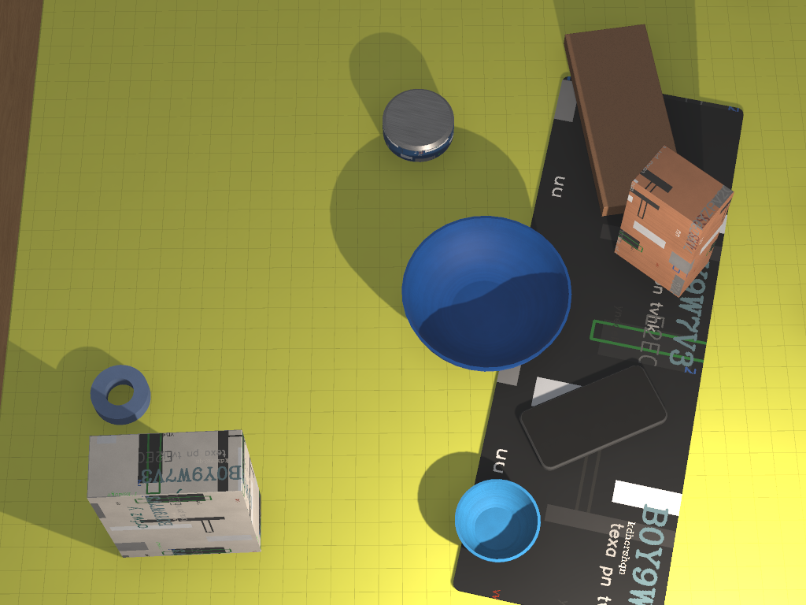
### the camera and point x=598, y=157 less than 4.3 m apart? Write 1 for yes and 0 for no.
1

### what depth is the box at x=672, y=220 at
Give it in metres.
I'd say 1.7 m.

### If I'm looking through this camera, how far away is the bowl at x=486, y=293, in metres?
The bowl at x=486, y=293 sits about 1.9 m away.

### Distance of point x=69, y=528 from the lens, in metres?
Point x=69, y=528 sits about 1.8 m away.

### I want to know how far the box at x=672, y=220 is from point x=69, y=528. Give it in metres.
About 0.7 m.

### How far does point x=228, y=458 lie from the point of view of this shot, in metres?
Estimated at 1.6 m.

### How far is point x=408, y=103 from me, looking through this camera, in metres?
The depth is 1.9 m.

